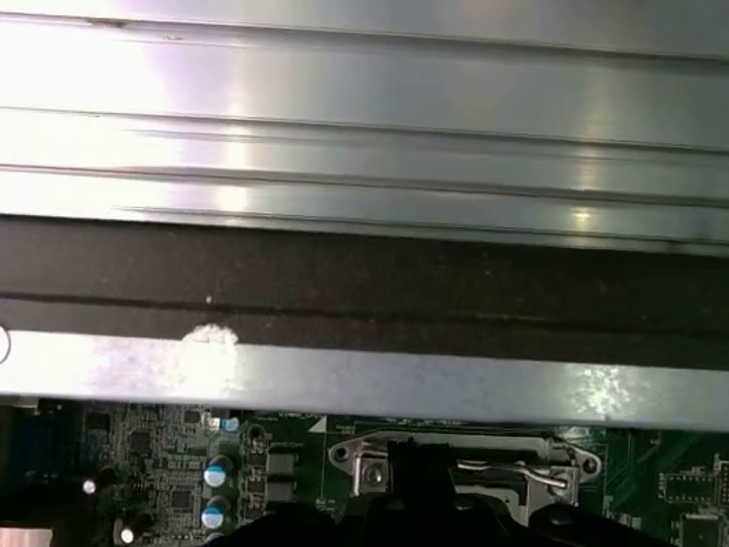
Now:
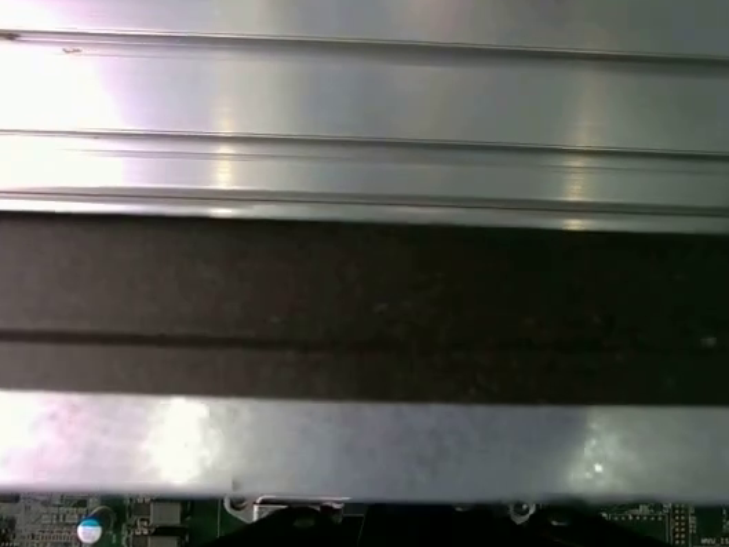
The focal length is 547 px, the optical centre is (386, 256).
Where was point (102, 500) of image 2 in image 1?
[221, 450]
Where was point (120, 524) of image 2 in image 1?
[236, 471]
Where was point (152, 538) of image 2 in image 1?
[268, 483]
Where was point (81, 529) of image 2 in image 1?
[208, 475]
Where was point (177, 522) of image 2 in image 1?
[289, 471]
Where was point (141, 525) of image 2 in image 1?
[255, 473]
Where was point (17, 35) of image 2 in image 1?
[125, 23]
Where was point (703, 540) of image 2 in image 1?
out of view
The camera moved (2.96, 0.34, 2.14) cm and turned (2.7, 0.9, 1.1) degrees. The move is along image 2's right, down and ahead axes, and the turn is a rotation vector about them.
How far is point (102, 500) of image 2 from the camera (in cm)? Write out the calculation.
In image 1: (221, 450)
Lens distortion: small
With the camera's turn undone = (221, 450) rotated by (-2.7, -0.9, -1.1) degrees = (213, 484)
Disparity in x = 213 - 102 = 111 px
Pixels from centre = 213 - 386 = -173 px
Depth = (focal length × move right - pixels from centre × move ahead) / disparity = (547 × 2.96 - (-173) × 2.14) / 111 = (1619.12 - (-370.22)) / 111 = 1989.34 / 111 = 17.9 cm
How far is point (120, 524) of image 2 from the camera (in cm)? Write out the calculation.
In image 1: (236, 471)
Lens distortion: small
With the camera's turn undone = (236, 471) rotated by (-2.7, -0.9, -1.1) degrees = (228, 505)
Disparity in x = 228 - 120 = 108 px
Pixels from centre = 228 - 386 = -158 px
Depth = (focal length × move right - pixels from centre × move ahead) / disparity = (547 × 2.96 - (-158) × 2.14) / 108 = (1619.12 - (-338.12)) / 108 = 1957.24 / 108 = 18.1 cm
